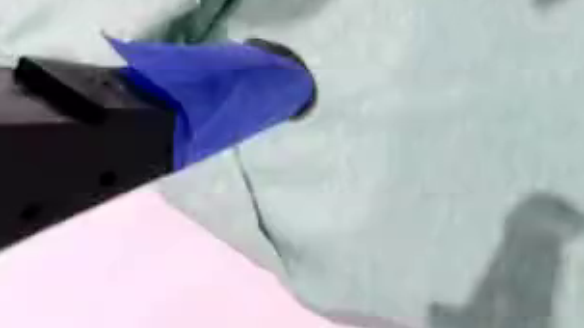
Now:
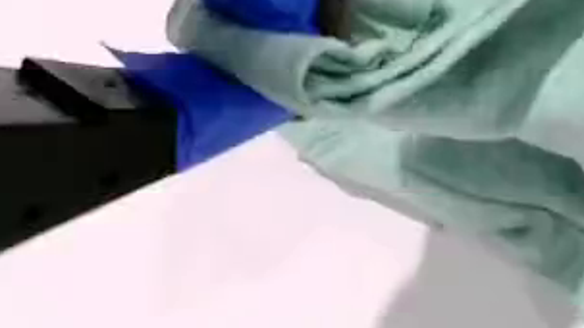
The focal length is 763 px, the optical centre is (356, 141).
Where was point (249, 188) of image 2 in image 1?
[36, 286]
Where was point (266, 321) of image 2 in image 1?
out of view
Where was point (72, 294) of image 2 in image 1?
out of view
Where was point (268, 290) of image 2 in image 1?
out of view
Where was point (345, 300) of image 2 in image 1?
out of view
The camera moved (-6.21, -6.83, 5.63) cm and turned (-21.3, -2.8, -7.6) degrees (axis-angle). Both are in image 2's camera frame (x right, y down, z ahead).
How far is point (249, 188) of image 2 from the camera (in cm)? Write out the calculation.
Same point in image 1: (36, 286)
Lens distortion: small
With the camera's turn undone = (36, 286) rotated by (21.3, 2.8, 7.6) degrees = (79, -41)
Parallax in y = -41 - 188 = -229 px
Pixels from centre = -41 - 141 = -182 px
Depth = (focal length × move down - pixels from centre × move ahead) / parallax = (763 × (-6.83) - (-182) × 5.63) / (-229) = (-5211.29 - (-1024.66)) / (-229) = -4186.63 / (-229) = 18.3 cm
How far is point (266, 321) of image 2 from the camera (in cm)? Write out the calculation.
Same point in image 1: out of view, so can't triangulate
Depth ≈ 17.8 cm
